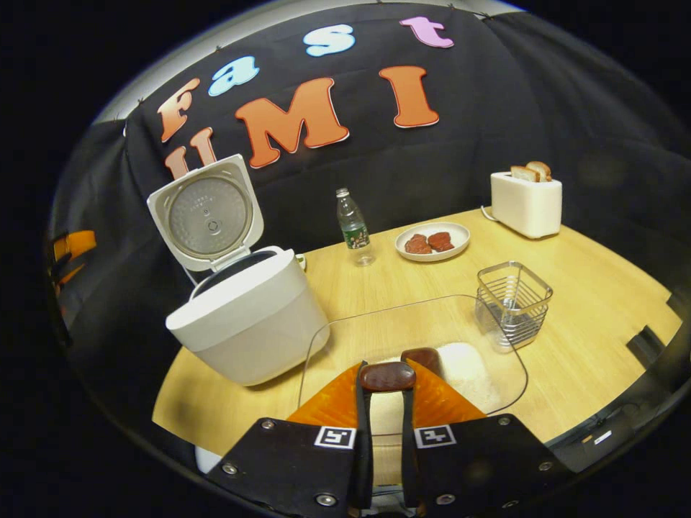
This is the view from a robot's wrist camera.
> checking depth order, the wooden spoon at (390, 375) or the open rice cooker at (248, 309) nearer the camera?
The wooden spoon.
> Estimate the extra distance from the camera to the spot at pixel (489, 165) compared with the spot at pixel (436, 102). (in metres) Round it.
About 0.10 meters.
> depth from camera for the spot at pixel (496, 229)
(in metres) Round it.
About 0.60 meters.
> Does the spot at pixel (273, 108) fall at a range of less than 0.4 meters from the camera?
No.
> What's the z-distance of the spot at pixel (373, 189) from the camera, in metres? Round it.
About 0.79 meters.
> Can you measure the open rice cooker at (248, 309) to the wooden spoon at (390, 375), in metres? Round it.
About 0.22 meters.
